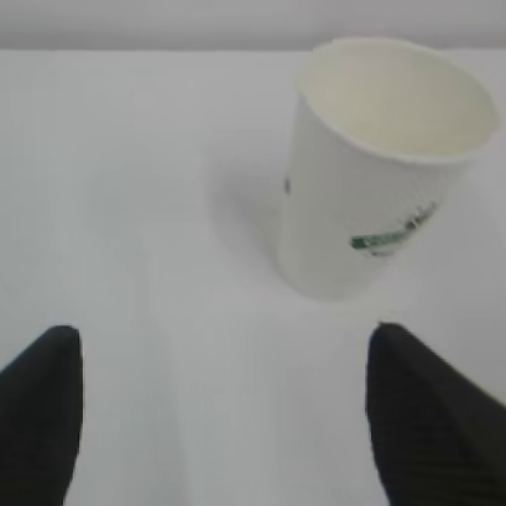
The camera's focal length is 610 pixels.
How far should the jaws open to grab the paper cup, in centimeters? Use a full sentence.
The paper cup is roughly 7.4 centimetres across.
The paper cup, length end to end, in centimeters? Use a full sentence.
The real-world length of the paper cup comes to approximately 12.6 centimetres.
